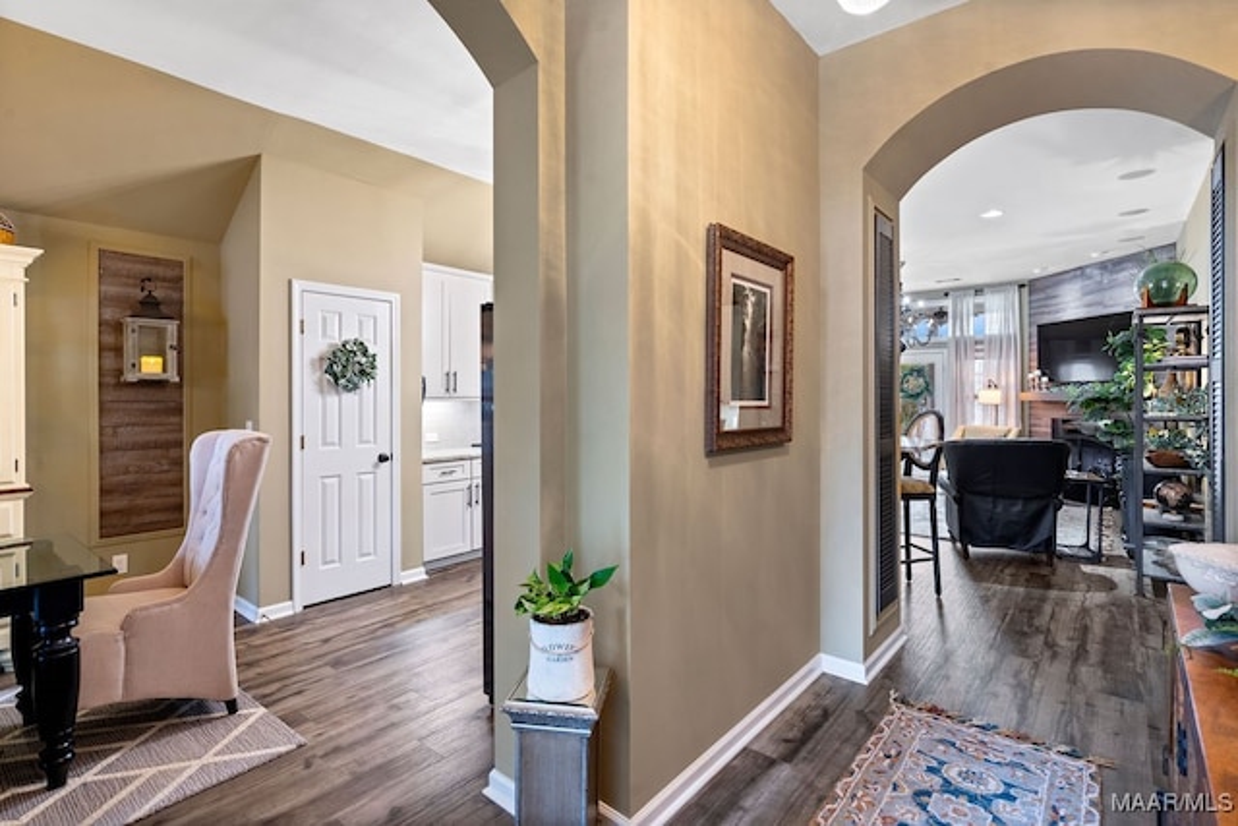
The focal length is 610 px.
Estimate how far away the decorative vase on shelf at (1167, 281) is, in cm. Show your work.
Edges: (1136, 283), (1197, 283)
True span: about 33.9 cm
Apparent span = 1197 - 1136 = 61 px
Distance from the camera = focal length * true span / apparent span = 610 * 33.9 / 61 = 339.0 cm
